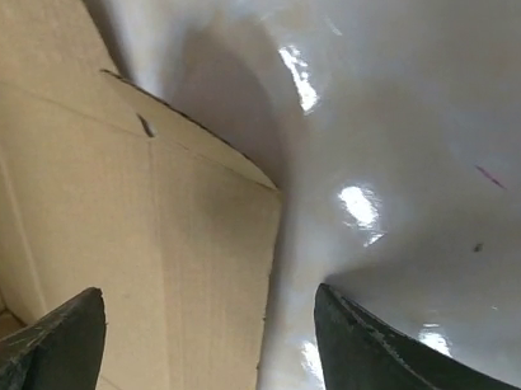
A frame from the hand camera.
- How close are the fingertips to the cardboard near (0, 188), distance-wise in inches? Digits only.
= 5.5
